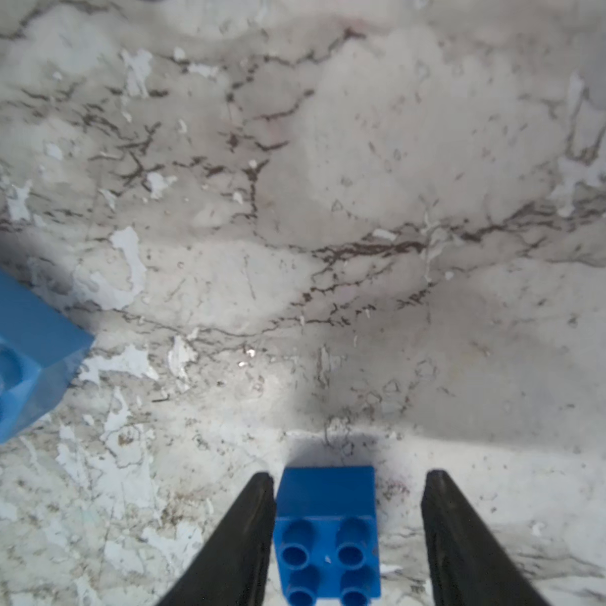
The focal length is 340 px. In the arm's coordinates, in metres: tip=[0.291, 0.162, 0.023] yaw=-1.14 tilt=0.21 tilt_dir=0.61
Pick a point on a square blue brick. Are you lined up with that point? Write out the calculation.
Square blue brick: pixel (328, 524)
Going straight down, the gripper lands at: (344, 447)
Offset right in the image ≈ -0.004 m
Offset up in the image ≈ -0.011 m
Image right, in the arm's axes = (cos(yaw), sin(yaw)) = (cos(-1.14), sin(-1.14)) = (0.418, -0.909)
Image up, in the arm's axes = (-sin(yaw), cos(yaw)) = (0.909, 0.418)
Move = offset right × image right + offset up × image up = -0.004 × (0.418, -0.909) + (-0.011) × (0.909, 0.418) = (-0.012, -0.001) m
Goal = tip + move = (0.291, 0.162) + (-0.012, -0.001) = (0.279, 0.161) m
Length of the move = √((-0.012)² + (-0.001)²) = 0.012 m
Lined up (within 0.02 m)? 0.012 < 0.02, so yes
